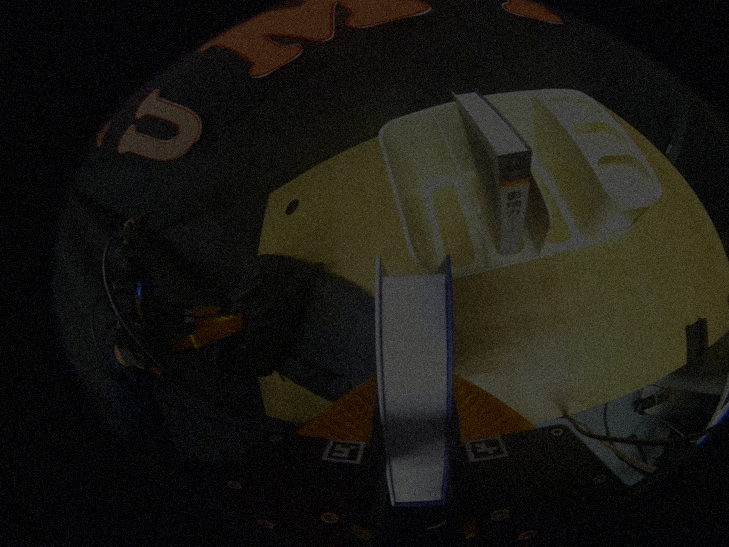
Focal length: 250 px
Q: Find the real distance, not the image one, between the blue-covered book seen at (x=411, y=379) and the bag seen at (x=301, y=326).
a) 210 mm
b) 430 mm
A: b) 430 mm
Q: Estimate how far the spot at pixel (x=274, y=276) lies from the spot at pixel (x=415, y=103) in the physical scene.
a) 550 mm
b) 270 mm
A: a) 550 mm
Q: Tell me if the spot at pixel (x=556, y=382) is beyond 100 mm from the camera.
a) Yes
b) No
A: a) Yes
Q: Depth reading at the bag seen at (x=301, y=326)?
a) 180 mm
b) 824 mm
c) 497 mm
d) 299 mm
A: c) 497 mm
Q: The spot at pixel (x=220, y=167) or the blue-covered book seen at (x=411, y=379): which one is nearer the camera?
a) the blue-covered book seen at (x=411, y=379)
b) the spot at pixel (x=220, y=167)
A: a) the blue-covered book seen at (x=411, y=379)
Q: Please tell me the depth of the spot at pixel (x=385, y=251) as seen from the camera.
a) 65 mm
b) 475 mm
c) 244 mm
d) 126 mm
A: b) 475 mm
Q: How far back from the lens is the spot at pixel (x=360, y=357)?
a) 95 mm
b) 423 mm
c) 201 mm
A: b) 423 mm
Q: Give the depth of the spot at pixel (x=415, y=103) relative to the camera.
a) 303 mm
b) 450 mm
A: b) 450 mm
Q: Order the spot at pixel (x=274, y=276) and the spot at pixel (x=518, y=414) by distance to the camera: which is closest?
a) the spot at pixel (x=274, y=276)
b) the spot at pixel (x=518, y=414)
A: b) the spot at pixel (x=518, y=414)
